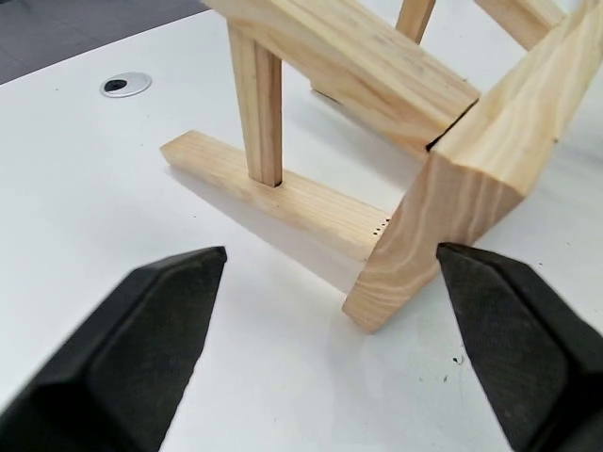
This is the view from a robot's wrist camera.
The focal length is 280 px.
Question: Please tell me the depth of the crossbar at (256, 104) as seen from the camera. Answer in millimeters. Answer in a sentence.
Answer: Measured from the camera, the crossbar at (256, 104) is 189 mm away.

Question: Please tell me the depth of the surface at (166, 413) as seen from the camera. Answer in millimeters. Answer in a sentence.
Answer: Measured from the camera, the surface at (166, 413) is 66 mm away.

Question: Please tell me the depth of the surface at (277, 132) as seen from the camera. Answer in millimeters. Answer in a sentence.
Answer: Measured from the camera, the surface at (277, 132) is 210 mm away.

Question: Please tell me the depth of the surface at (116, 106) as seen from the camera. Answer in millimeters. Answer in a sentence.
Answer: Measured from the camera, the surface at (116, 106) is 328 mm away.

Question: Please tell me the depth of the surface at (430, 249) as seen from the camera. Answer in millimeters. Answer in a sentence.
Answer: Measured from the camera, the surface at (430, 249) is 102 mm away.

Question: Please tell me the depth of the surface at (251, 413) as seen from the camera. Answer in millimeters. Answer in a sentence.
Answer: Measured from the camera, the surface at (251, 413) is 161 mm away.

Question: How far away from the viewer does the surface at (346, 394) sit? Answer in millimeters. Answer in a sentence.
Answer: The estimated depth of the surface at (346, 394) from the camera is 171 mm.

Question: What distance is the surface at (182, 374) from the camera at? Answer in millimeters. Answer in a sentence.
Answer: Looking through the camera, the surface at (182, 374) is about 72 mm away.

